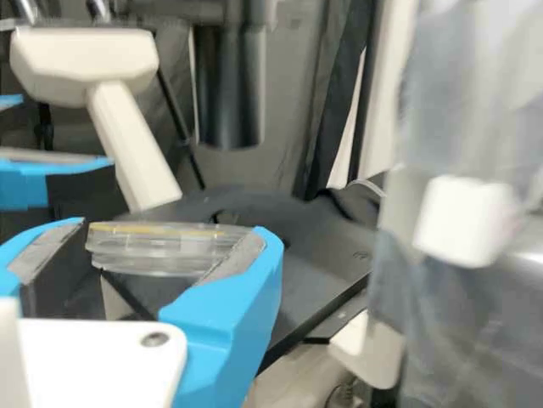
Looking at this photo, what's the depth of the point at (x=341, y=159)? The distance between the lens and the point at (x=341, y=159) is 40.0 inches.
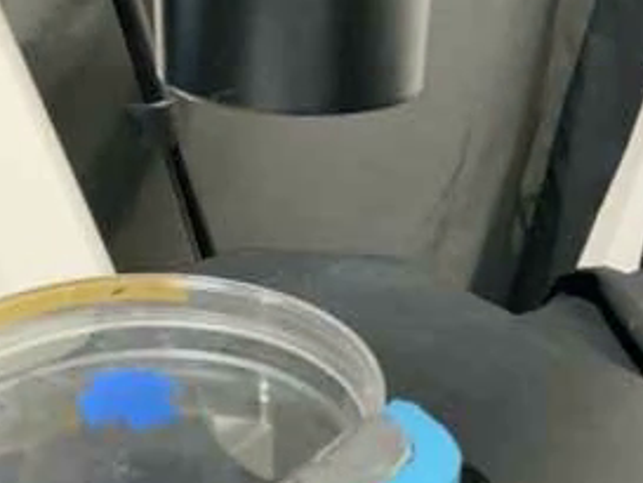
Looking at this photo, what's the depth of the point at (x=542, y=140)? The distance between the lens and the point at (x=542, y=140) is 36.4 inches.
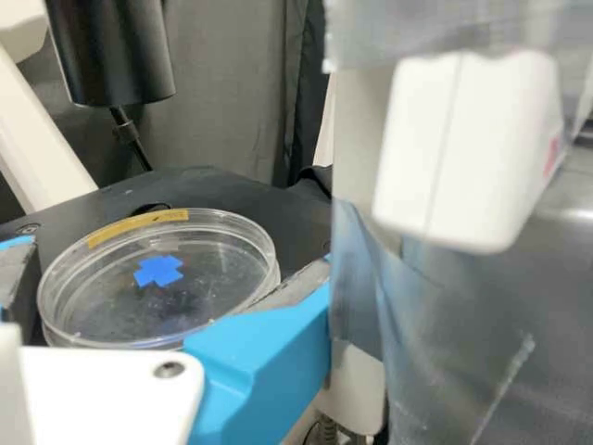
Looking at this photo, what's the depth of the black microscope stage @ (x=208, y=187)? The distance between the lens and the black microscope stage @ (x=208, y=187) is 10.9 inches.
